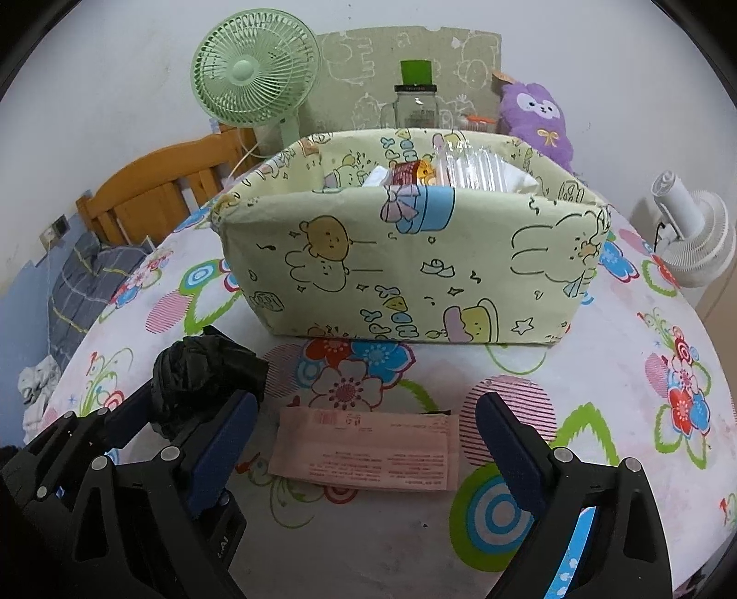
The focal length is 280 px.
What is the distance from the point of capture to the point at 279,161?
0.17m

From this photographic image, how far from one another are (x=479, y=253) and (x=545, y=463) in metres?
0.09

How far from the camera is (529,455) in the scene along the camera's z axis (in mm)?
69

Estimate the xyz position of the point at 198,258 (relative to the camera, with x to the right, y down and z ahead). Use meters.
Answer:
(-0.192, -0.065, 0.281)

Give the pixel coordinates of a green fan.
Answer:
(255, 69)

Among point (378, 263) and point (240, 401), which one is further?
point (378, 263)

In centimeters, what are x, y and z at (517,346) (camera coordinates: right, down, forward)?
(9.5, 2.0, 16.0)

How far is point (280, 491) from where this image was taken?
0.12 m

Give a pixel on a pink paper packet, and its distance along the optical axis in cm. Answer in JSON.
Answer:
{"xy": [364, 449], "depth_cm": 12.2}

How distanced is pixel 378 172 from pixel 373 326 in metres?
0.10

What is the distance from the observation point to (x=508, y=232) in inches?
4.02

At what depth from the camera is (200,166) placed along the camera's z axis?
574 mm

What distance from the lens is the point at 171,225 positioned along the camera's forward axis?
72.6cm

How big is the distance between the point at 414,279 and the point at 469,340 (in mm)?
56

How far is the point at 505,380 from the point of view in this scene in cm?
14.6

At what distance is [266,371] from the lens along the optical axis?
0.14 meters

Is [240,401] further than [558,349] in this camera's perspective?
No

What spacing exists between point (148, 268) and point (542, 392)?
431mm
